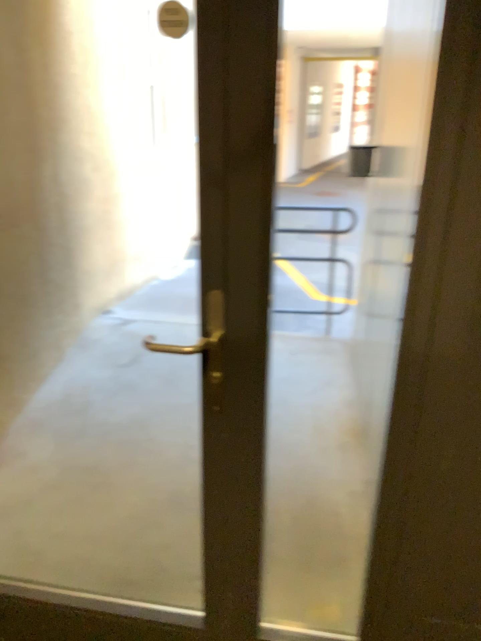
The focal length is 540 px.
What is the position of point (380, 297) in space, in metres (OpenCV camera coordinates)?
(0.52, -0.06, 1.99)

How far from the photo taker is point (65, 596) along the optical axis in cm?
154

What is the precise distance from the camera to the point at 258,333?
1.14 metres

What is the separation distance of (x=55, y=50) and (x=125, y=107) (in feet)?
1.99

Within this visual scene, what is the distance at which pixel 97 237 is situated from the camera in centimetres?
382

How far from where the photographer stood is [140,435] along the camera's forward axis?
2605mm

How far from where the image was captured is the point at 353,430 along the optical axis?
266cm

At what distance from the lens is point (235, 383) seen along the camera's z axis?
1174 millimetres

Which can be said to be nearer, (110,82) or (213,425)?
(213,425)

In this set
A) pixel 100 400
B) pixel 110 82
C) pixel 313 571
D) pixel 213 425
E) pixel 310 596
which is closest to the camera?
pixel 213 425

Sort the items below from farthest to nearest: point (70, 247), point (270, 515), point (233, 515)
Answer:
point (70, 247) > point (270, 515) > point (233, 515)

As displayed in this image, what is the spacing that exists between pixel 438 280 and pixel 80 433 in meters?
2.08

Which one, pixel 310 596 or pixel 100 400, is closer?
pixel 310 596

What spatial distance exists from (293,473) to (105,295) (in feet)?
6.90

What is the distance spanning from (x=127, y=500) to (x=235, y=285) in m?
1.45

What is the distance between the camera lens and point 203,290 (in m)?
1.11

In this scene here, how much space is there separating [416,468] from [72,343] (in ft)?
9.26

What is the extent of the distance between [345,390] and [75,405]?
1.42 meters

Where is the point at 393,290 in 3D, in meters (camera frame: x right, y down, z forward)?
(0.55, -0.08, 1.94)

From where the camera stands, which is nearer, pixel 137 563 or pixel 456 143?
pixel 456 143

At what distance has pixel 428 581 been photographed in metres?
1.27

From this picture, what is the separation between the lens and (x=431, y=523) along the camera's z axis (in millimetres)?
1209

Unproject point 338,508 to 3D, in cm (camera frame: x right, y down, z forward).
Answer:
(40, 79, 218)
